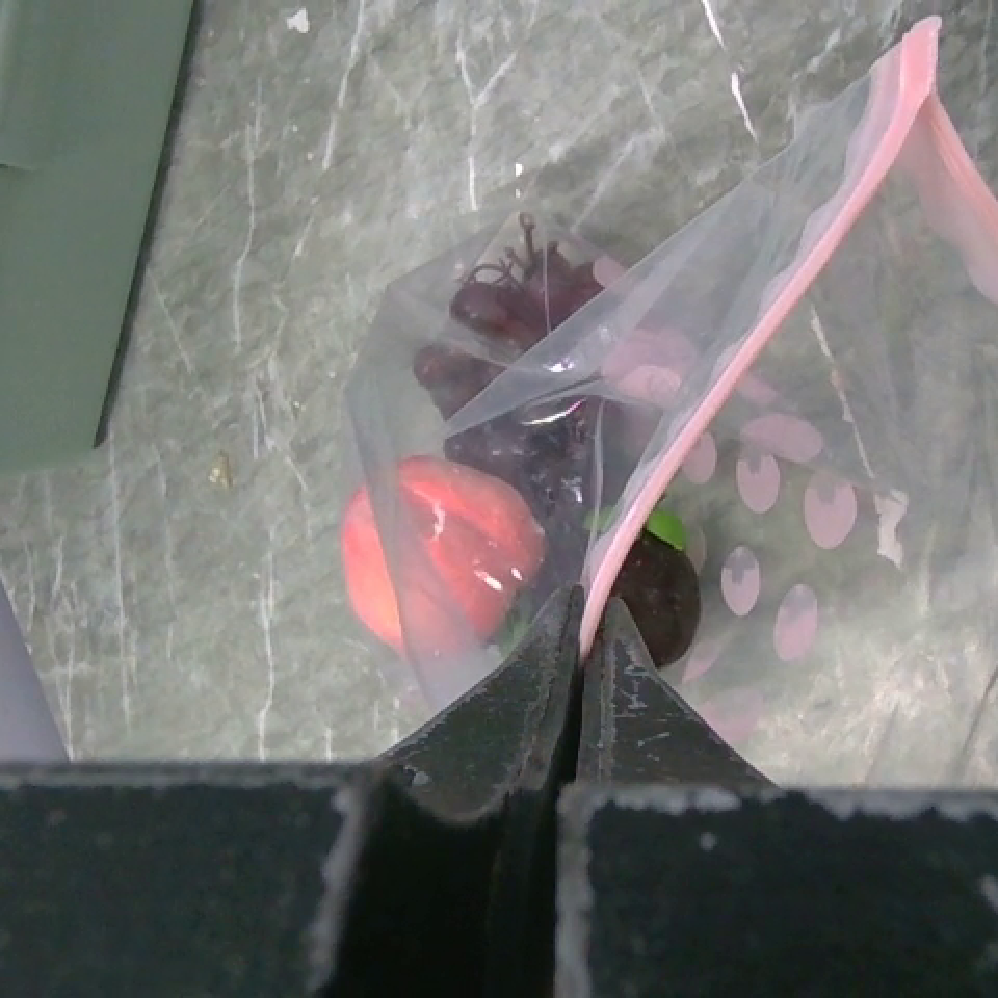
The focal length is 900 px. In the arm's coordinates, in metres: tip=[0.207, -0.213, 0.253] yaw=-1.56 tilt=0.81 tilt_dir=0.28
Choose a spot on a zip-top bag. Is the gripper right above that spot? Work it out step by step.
Zip-top bag: pixel (915, 522)
Where the gripper would land: (772, 485)
Offset right in the picture: about 0.059 m
Offset up in the picture: about -0.013 m
Picture right, in the arm's axes = (cos(yaw), sin(yaw)) = (cos(-1.56), sin(-1.56)) = (0.011, -1.000)
Picture up, in the arm's axes = (-sin(yaw), cos(yaw)) = (1.000, 0.011)
Move = offset right * picture right + offset up * picture up = 0.059 * (0.011, -1.000) + (-0.013) * (1.000, 0.011) = (-0.012, -0.059) m
Target = tip + move = (0.207, -0.213) + (-0.012, -0.059) = (0.195, -0.272) m
Distance to move = sqrt((-0.012)^2 + (-0.059)^2) = 0.060 m
Lined up (within 0.02 m)? 0.060 >= 0.02, so no
